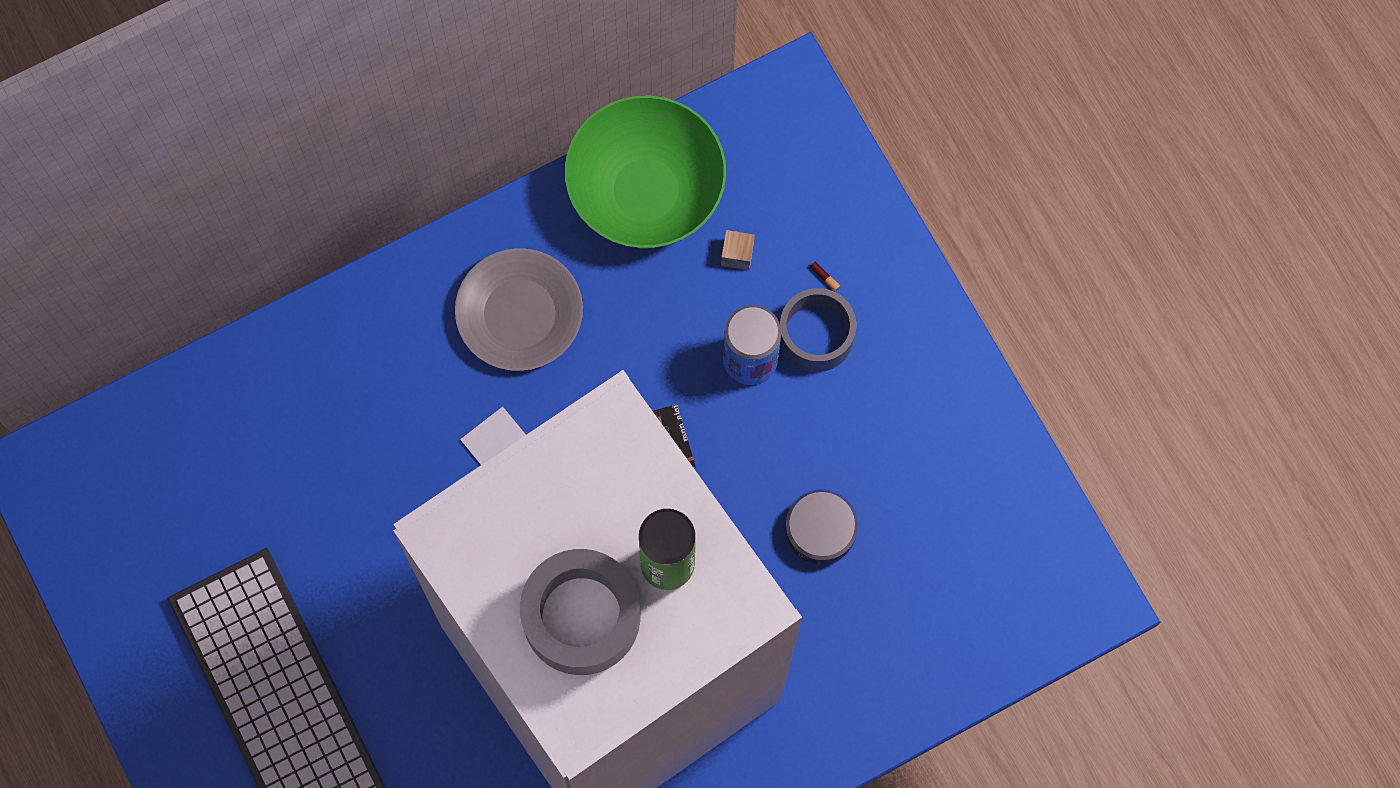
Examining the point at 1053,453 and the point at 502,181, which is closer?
the point at 1053,453

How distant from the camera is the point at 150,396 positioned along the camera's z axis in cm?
315.9

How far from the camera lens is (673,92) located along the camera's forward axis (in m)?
3.841

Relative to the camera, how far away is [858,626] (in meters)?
3.092

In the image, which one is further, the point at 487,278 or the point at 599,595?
the point at 487,278

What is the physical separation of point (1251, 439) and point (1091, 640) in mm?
919

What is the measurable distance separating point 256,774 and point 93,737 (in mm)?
833

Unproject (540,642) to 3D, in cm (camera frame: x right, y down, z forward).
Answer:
(-15.2, 23.6, 249.3)

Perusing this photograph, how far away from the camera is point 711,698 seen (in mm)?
2650

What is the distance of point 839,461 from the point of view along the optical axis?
3145mm

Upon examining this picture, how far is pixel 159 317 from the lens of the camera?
3.620m

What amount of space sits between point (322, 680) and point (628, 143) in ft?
2.474

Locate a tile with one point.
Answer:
[492,436]

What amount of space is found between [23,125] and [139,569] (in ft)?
1.806

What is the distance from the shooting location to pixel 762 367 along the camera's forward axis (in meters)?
3.097

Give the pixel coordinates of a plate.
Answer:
(518, 309)

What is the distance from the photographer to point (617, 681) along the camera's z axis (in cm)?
253.2

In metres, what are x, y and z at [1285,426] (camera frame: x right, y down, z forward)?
(0.873, 0.048, 3.911)
